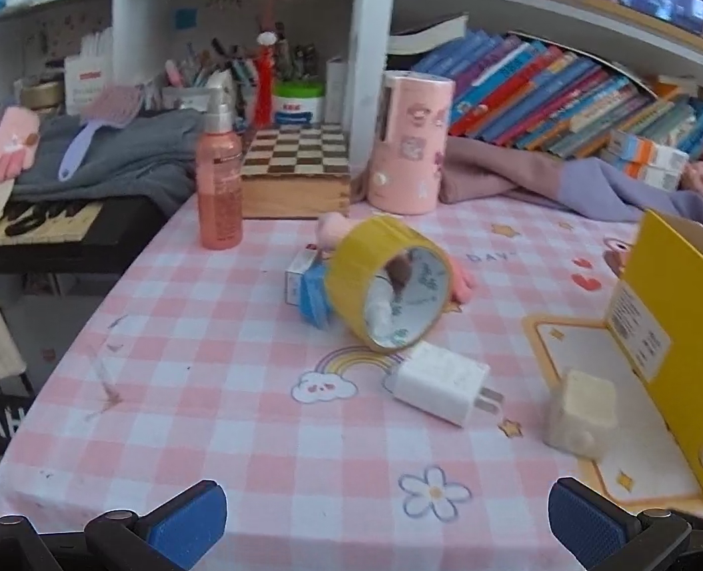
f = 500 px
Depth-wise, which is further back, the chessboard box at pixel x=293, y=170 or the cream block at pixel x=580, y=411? chessboard box
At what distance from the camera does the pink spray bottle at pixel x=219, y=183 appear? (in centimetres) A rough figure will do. 44
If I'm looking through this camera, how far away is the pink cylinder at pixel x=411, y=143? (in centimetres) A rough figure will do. 54
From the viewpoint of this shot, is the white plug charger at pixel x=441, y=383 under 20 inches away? Yes
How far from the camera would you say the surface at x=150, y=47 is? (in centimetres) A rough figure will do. 80
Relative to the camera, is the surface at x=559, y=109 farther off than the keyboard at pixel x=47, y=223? Yes
